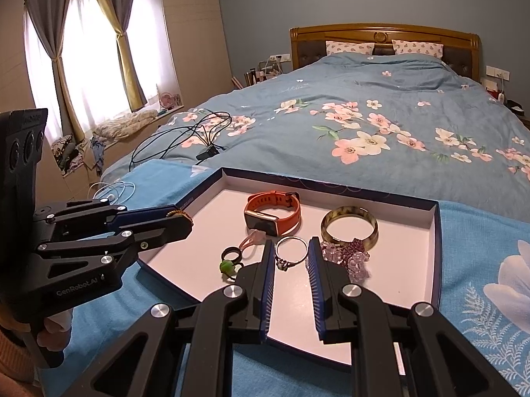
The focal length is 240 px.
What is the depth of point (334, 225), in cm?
26.1
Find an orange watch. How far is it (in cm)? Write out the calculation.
Pixel: (274, 225)
Edges: (244, 213), (300, 213)
Size in pixels = 300 - 244 = 56 px
Physical size ~ 6.2 cm
Depth = focal length * physical size / size in pixels = 240 * 6.2 / 56 = 26.6 cm
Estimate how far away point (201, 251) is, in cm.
25.1
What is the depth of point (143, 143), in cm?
92.1
